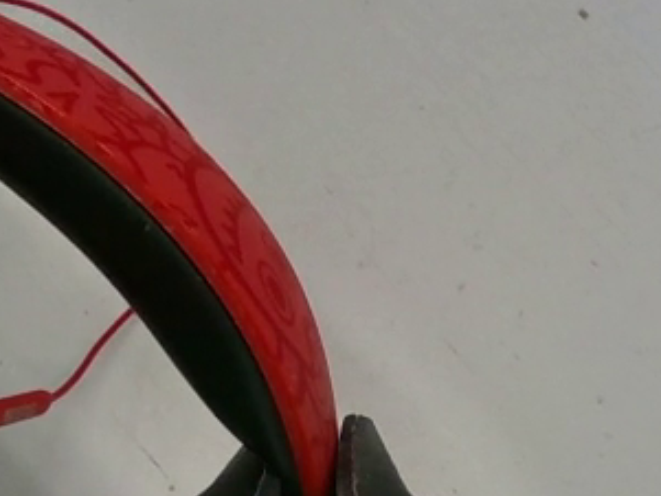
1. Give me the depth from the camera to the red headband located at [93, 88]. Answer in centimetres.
11.1 centimetres from the camera.
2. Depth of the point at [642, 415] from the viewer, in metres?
I'd estimate 0.384 metres.
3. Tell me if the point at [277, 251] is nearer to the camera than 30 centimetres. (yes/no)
Yes
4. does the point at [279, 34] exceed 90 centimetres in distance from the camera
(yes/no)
No
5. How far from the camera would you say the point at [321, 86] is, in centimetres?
I'd estimate 44.0 centimetres.
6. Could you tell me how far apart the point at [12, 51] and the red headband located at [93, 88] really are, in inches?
approx 0.4 inches
